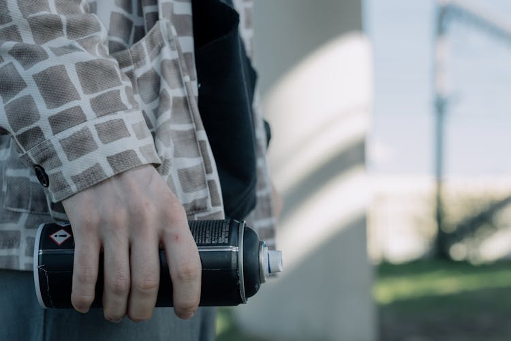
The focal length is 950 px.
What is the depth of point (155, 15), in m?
0.837
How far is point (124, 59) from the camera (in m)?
0.801
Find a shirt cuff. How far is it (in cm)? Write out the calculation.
Location: (91, 153)
Endpoints: (37, 172), (150, 133)
Size in pixels = sqrt((150 - 37)^2 + (172 - 133)^2) = 120 px
True size: about 9.2 cm
Distance from the camera = focal length * true size / size in pixels = 950 * 9.2 / 120 = 72.8 cm
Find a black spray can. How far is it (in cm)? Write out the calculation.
Location: (216, 254)
Endpoints: (34, 269), (281, 262)
Size in pixels = sqrt((281 - 34)^2 + (269 - 262)^2) = 247 px
True size: about 19.6 cm
Distance from the camera = focal length * true size / size in pixels = 950 * 19.6 / 247 = 75.4 cm
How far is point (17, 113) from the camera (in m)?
0.733
